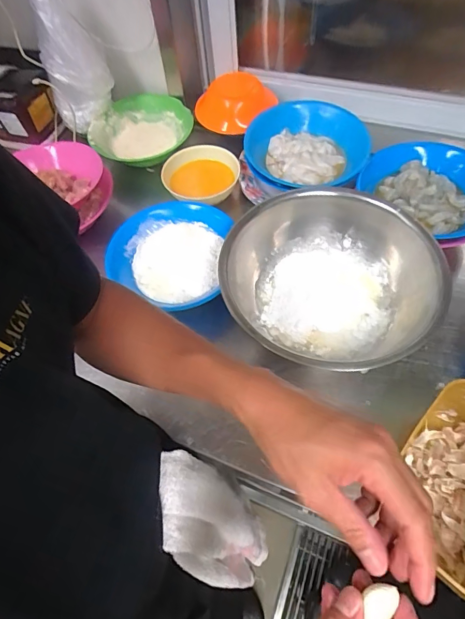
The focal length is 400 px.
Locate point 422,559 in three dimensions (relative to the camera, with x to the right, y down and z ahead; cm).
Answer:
(11.5, 15.0, 25.5)

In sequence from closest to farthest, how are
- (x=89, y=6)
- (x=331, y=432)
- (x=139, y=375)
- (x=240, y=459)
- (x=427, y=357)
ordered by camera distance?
(x=331, y=432) < (x=139, y=375) < (x=240, y=459) < (x=427, y=357) < (x=89, y=6)

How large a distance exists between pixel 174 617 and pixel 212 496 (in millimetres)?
124

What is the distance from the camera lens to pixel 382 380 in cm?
57.7

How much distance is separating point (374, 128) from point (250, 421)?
2.406 ft

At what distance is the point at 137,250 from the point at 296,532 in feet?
3.225

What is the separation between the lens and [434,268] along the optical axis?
54.6cm

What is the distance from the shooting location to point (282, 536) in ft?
3.982

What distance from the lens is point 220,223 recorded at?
0.670 meters

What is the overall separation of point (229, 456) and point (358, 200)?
0.405 metres

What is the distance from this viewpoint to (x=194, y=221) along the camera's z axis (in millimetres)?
680

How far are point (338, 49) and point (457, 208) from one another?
41.4 cm

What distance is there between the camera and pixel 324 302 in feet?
2.008

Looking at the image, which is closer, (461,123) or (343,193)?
(343,193)

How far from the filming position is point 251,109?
0.793 meters

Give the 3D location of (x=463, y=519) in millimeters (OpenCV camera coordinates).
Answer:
(254, 231, 463)

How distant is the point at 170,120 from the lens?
0.823 meters

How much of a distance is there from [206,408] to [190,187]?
450 mm

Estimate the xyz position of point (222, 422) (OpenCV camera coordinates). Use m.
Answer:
(-0.014, 0.152, 0.554)

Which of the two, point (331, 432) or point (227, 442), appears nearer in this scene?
point (331, 432)

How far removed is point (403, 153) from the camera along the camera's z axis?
26.43 inches

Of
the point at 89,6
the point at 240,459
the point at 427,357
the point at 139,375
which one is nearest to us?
the point at 139,375

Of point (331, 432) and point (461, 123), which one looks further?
point (461, 123)
